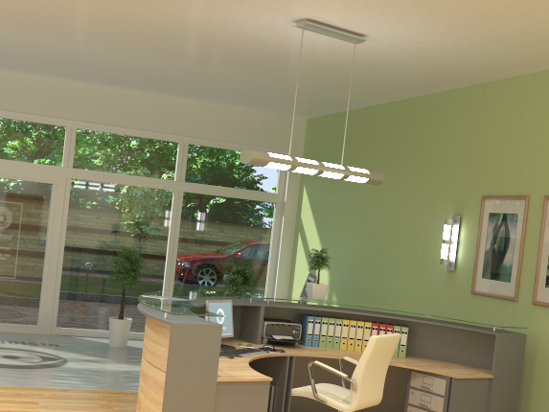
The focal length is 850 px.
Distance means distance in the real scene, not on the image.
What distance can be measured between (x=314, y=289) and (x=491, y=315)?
5.89 ft

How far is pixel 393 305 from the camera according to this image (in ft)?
33.1

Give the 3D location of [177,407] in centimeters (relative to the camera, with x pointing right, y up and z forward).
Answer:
(-63, -131, 545)

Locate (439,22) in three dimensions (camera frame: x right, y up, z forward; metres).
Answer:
(1.28, 1.43, 6.85)

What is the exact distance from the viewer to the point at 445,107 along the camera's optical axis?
9.61m

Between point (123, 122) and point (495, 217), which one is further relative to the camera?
point (123, 122)

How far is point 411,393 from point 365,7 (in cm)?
329

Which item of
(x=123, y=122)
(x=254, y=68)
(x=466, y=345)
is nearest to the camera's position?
(x=466, y=345)

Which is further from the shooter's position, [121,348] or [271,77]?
[121,348]

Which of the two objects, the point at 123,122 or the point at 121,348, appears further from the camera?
the point at 123,122

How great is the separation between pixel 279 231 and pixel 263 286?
88 centimetres

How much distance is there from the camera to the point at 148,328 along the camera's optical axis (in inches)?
234

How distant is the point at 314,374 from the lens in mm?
8184

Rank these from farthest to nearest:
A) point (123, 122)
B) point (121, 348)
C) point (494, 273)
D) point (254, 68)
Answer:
point (123, 122)
point (121, 348)
point (254, 68)
point (494, 273)

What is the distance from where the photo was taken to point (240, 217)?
41.6 ft

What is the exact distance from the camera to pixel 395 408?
26.7 feet

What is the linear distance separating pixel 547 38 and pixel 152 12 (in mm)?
3250

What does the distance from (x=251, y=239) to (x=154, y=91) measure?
2673mm

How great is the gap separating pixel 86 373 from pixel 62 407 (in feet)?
5.79

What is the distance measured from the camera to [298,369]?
26.7 feet

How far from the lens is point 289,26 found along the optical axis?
739 centimetres

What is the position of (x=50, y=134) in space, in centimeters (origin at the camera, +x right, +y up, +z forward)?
(-309, 99, 1157)

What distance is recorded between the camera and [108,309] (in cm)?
1190
